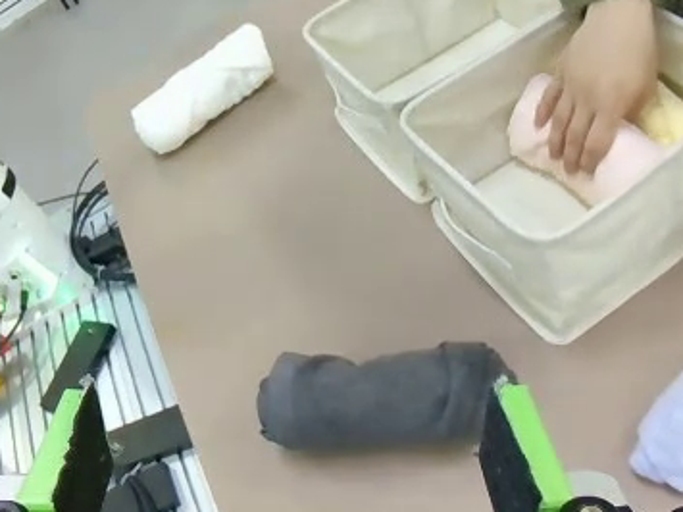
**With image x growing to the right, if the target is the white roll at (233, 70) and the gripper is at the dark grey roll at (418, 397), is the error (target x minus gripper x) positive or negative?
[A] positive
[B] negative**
B

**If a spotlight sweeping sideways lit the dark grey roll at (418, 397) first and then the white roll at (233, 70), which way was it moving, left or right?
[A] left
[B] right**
A

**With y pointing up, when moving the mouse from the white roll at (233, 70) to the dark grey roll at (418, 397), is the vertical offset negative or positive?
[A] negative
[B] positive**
A

